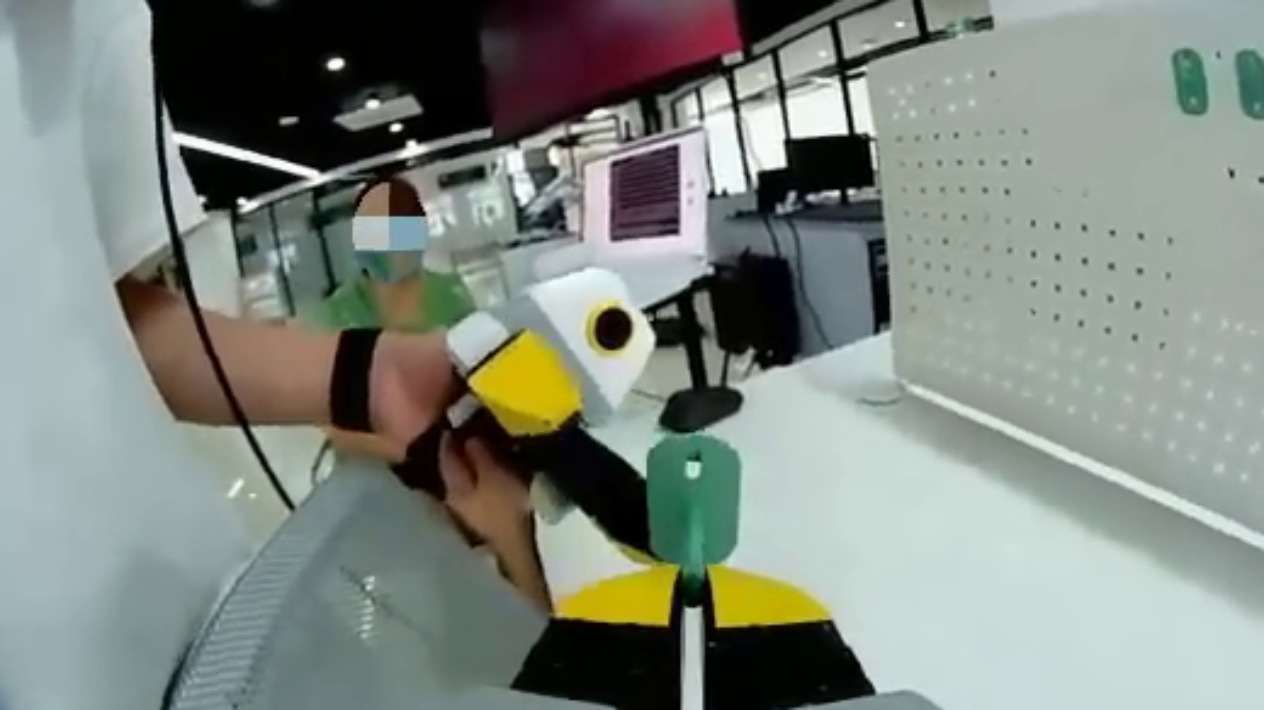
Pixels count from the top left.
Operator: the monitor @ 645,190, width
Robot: 21.0 centimetres.
